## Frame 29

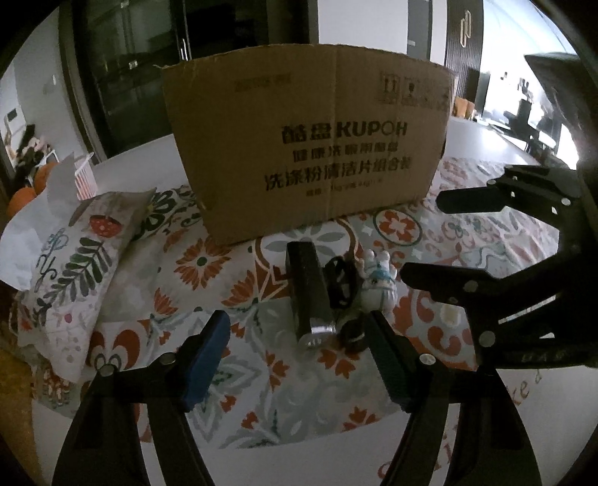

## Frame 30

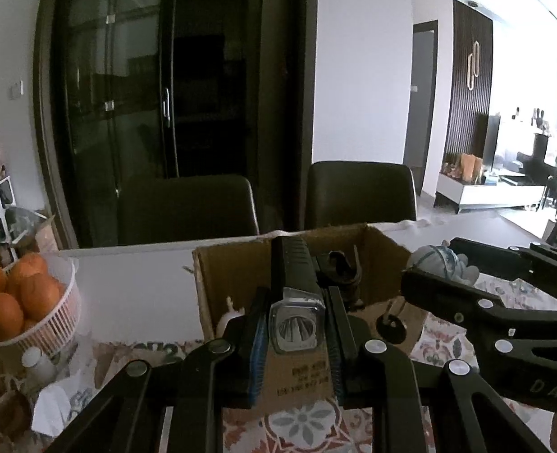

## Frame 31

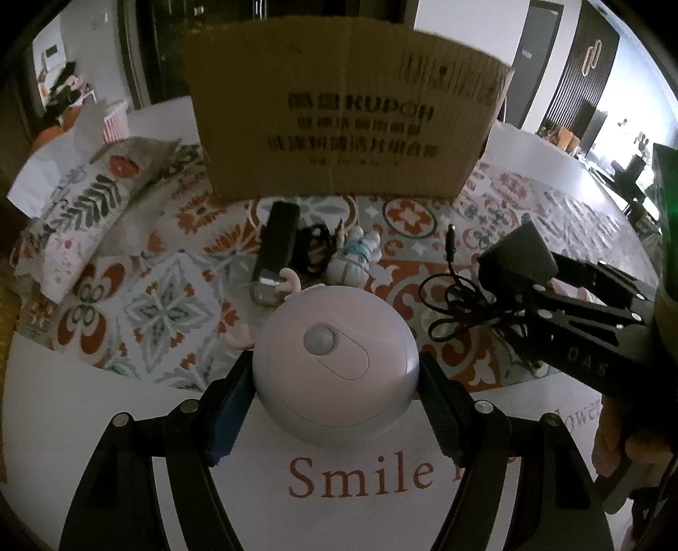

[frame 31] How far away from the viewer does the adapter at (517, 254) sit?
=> 13.4 centimetres
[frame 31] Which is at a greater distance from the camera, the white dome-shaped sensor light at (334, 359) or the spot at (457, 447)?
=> the white dome-shaped sensor light at (334, 359)
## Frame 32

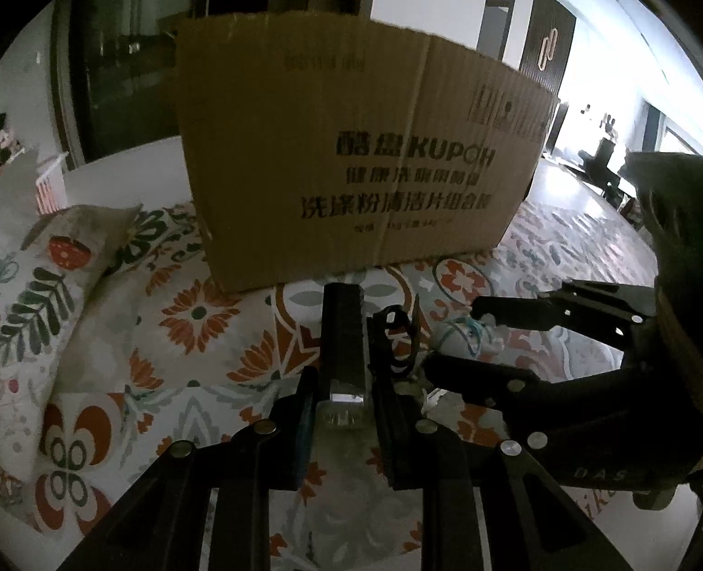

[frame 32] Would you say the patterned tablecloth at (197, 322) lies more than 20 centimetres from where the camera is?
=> nope
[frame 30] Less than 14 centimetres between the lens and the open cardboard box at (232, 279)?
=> nope
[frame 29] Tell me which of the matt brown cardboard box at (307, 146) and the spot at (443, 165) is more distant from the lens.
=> the spot at (443, 165)
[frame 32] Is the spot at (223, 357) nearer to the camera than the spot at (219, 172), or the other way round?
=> the spot at (219, 172)
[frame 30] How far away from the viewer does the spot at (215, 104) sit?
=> 139.1 centimetres
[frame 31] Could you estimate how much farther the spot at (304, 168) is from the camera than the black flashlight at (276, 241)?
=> 3.3 centimetres
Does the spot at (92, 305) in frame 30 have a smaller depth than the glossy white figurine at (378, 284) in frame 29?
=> nope
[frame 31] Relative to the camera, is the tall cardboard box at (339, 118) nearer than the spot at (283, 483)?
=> nope
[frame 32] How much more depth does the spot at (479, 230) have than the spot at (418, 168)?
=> 6.1 centimetres
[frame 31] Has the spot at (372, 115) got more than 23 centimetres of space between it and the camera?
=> nope
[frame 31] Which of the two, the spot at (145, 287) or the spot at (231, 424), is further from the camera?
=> the spot at (145, 287)
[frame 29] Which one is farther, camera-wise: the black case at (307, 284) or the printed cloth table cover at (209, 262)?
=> the printed cloth table cover
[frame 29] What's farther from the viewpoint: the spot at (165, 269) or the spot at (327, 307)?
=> the spot at (165, 269)
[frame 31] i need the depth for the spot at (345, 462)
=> 11.6 centimetres
